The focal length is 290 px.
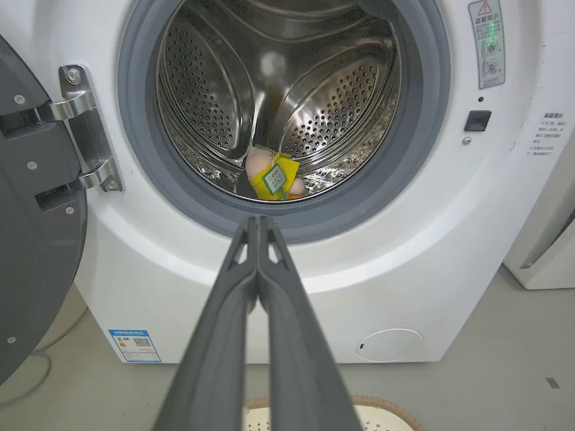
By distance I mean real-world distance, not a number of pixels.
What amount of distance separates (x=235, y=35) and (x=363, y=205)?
0.469 m

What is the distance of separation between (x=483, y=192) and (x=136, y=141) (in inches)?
15.80

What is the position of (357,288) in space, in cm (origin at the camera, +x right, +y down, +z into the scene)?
(10.0, 10.7, 43.8)

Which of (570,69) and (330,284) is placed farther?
(330,284)

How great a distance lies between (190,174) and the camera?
416 millimetres

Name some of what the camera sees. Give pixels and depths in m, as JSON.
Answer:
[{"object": "drum", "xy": [332, 116], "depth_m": 0.711}]

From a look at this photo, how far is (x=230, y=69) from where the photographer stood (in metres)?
0.633

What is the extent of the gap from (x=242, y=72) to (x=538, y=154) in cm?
54.6

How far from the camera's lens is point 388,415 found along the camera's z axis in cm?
40.1

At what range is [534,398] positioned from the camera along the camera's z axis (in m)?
0.558

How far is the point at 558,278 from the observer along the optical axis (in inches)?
28.51

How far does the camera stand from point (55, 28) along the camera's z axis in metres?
0.239

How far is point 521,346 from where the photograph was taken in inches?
25.42

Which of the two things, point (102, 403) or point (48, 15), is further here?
point (102, 403)

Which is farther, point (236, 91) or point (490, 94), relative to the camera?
point (236, 91)

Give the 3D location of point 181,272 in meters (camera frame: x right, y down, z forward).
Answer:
(-0.152, 0.082, 0.409)

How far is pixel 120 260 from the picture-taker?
1.264 ft

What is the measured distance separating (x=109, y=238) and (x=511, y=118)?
1.593 feet
